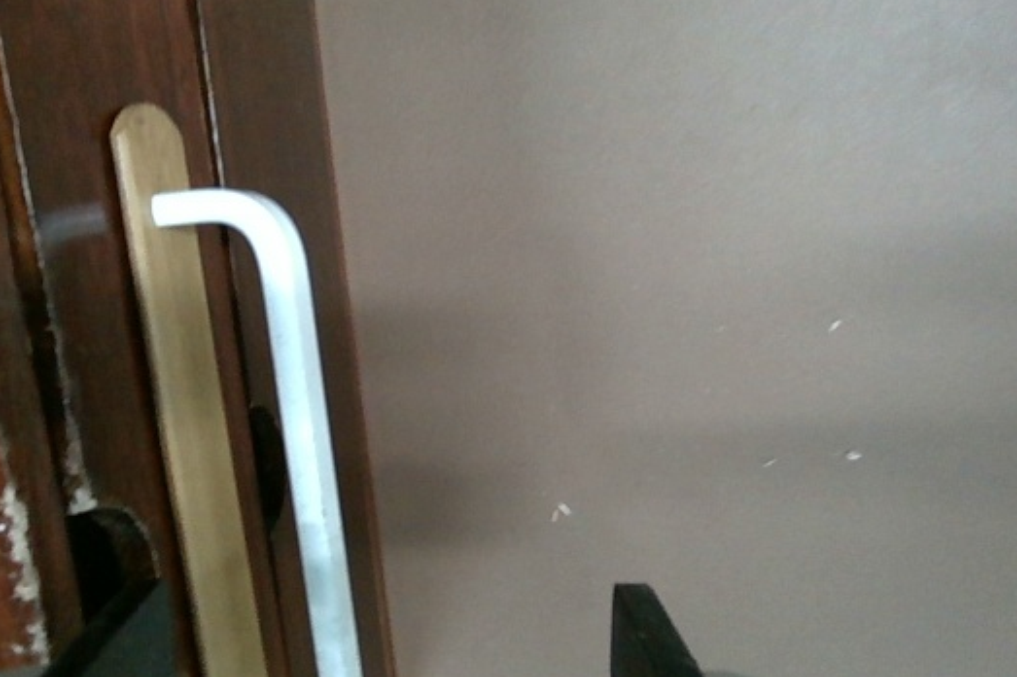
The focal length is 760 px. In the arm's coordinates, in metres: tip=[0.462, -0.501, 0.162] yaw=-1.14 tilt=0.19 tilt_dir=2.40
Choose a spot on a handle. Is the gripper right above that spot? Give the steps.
Handle: pixel (317, 510)
Spot straight below the gripper: (482, 418)
Error right in the image ≈ -0.021 m
Error up in the image ≈ 0.019 m, ignoring height (the point only appears below the landing spot because of the viewpoint)
Image right, in the arm's axes = (cos(yaw), sin(yaw)) = (cos(-1.14), sin(-1.14)) = (0.418, -0.909)
Image up, in the arm's axes = (-sin(yaw), cos(yaw)) = (0.909, 0.418)
Move = error right × image right + error up × image up = -0.021 × (0.418, -0.909) + 0.019 × (0.909, 0.418) = (0.008, 0.027) m
New position = tip + move = (0.462, -0.501) + (0.008, 0.027) = (0.470, -0.474) m
Distance to move = √(0.008² + 0.027²) = 0.028 m
Lined up (within 0.02 m)? 0.028 ≥ 0.02, so no
